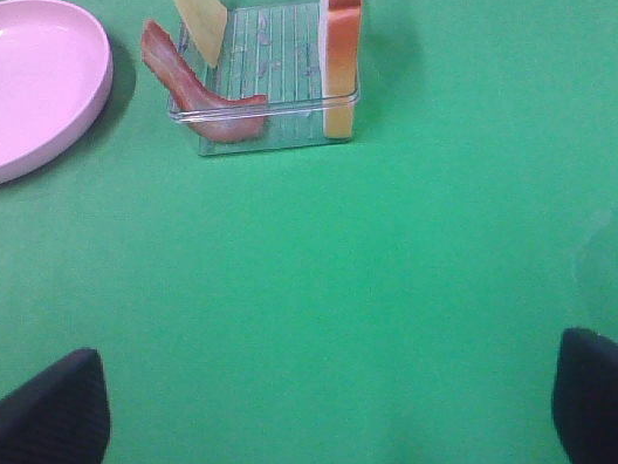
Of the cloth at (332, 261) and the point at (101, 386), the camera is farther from the cloth at (332, 261).
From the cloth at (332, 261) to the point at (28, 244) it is 21.3 centimeters.
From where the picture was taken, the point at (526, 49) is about 46.1 centimeters away.
